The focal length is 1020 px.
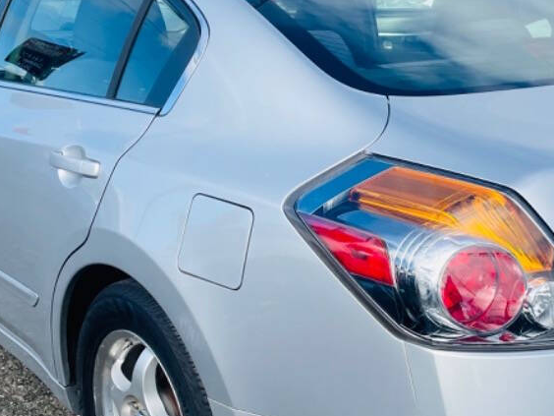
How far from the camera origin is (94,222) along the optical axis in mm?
2397

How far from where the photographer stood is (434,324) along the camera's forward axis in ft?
5.66

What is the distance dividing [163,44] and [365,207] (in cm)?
88

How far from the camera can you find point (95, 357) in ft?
8.35

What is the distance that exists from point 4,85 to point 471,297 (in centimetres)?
178

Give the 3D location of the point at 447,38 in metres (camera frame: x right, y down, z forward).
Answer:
(0.42, -0.41, 2.47)

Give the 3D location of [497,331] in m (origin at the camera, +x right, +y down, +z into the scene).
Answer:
(0.38, 0.21, 1.72)

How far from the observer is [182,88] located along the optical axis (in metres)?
2.36

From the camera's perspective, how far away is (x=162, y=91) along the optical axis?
2.41 meters

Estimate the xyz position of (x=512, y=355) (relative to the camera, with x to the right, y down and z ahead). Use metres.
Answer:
(0.40, 0.25, 1.70)

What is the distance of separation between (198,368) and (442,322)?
1.95 feet

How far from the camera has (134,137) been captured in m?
2.38

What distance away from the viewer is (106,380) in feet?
8.46

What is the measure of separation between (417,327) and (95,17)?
4.81 ft

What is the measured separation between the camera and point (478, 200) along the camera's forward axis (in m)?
1.77

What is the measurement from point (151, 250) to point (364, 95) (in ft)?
1.82

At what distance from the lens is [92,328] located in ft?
8.15

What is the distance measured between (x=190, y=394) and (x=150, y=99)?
708 mm
